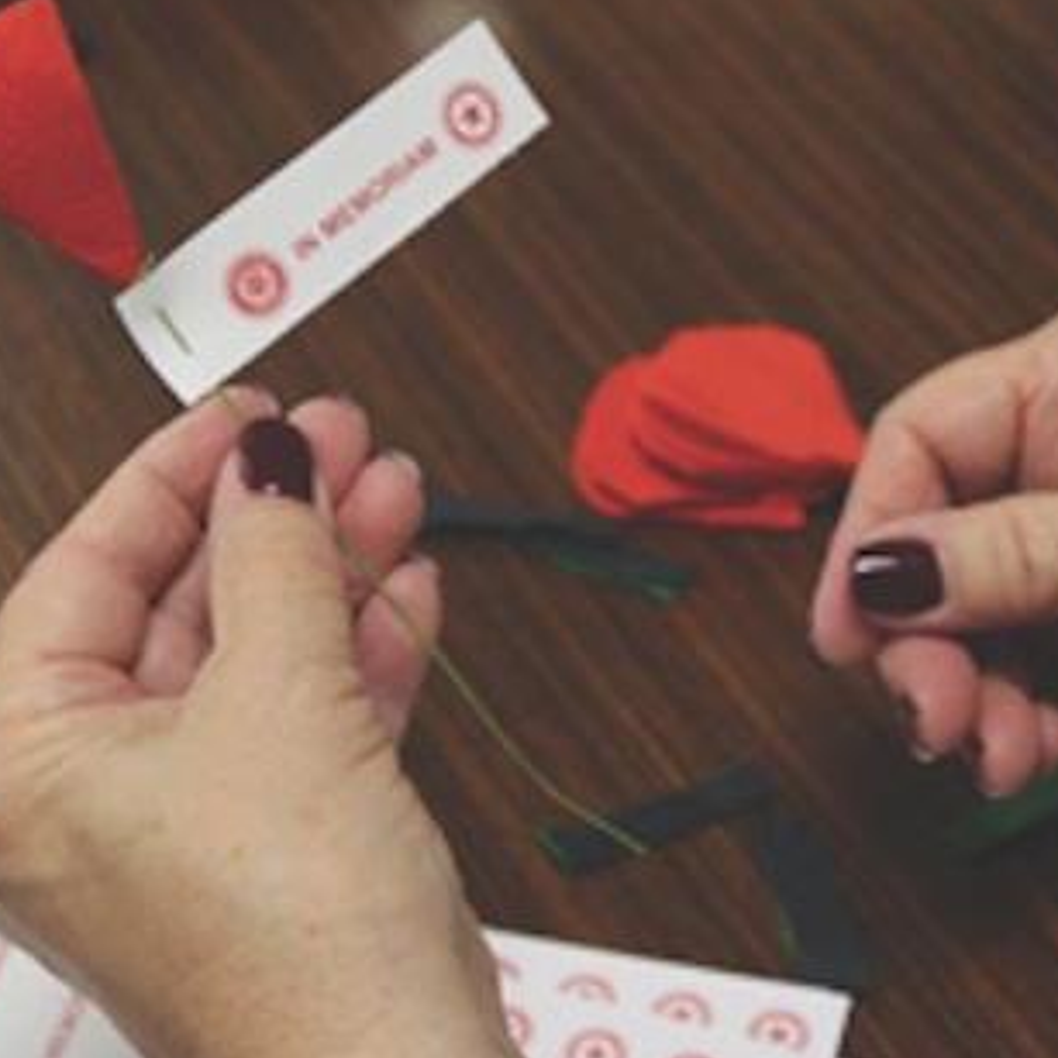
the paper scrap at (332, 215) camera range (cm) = 64.5
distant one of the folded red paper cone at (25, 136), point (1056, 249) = point (1056, 249)
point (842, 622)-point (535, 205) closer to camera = point (842, 622)
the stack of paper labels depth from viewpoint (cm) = 66.7
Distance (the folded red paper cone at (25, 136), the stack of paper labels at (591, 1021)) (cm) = 18.9
